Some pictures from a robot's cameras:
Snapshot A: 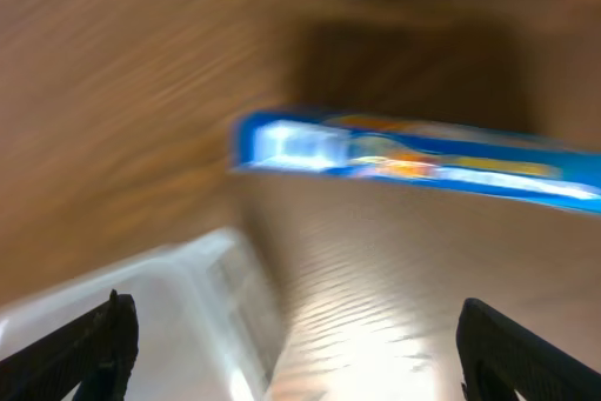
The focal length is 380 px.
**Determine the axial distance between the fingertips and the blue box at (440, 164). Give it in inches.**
About 3.1in.

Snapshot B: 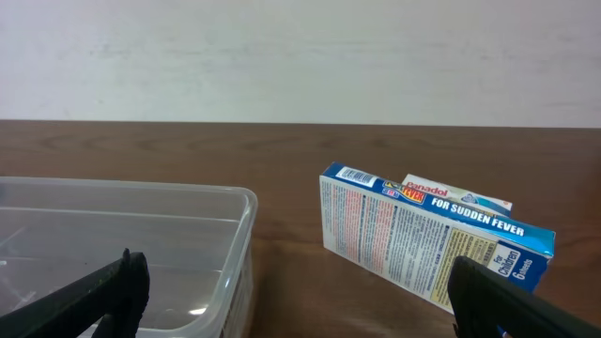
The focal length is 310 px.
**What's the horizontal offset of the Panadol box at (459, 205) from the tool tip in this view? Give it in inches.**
Around 4.6in right.

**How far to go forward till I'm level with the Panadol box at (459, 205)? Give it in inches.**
Around 4.7in forward.

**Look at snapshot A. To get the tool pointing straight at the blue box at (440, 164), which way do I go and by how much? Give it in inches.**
You'd go 2.4in right and 0.5in up.

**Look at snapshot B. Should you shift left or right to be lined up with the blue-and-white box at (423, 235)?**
right

